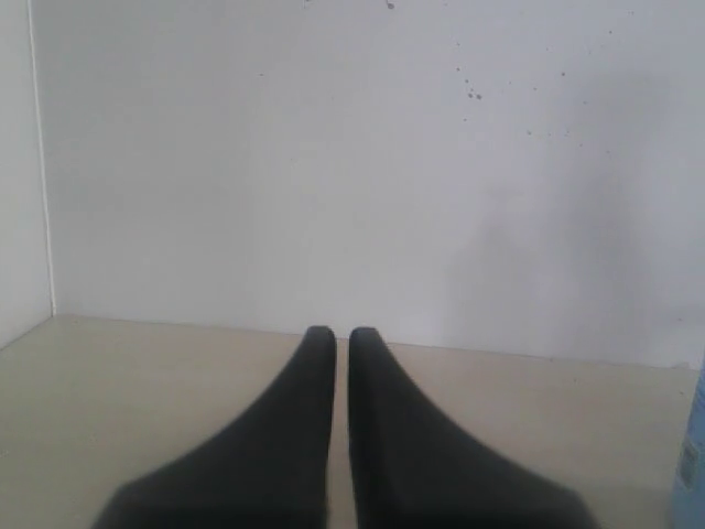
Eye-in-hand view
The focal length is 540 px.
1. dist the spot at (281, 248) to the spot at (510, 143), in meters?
0.320 m
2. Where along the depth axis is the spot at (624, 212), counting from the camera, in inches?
26.1 in
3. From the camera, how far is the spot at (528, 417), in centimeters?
57.6 cm
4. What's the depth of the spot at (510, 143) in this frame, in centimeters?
65.8 cm
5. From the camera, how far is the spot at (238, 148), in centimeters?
69.5 cm
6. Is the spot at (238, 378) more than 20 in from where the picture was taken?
yes
